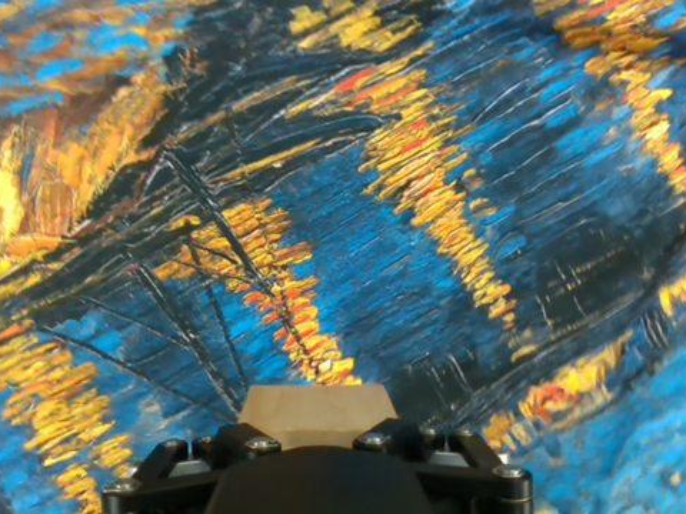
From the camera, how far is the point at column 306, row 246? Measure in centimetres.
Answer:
37.7 cm
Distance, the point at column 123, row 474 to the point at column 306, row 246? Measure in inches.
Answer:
6.9 in
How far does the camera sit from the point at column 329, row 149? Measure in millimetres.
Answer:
371 mm
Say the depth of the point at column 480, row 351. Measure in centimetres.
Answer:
41.9 cm
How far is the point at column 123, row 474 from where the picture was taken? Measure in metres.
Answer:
0.380 m
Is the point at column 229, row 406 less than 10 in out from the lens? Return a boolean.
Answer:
false
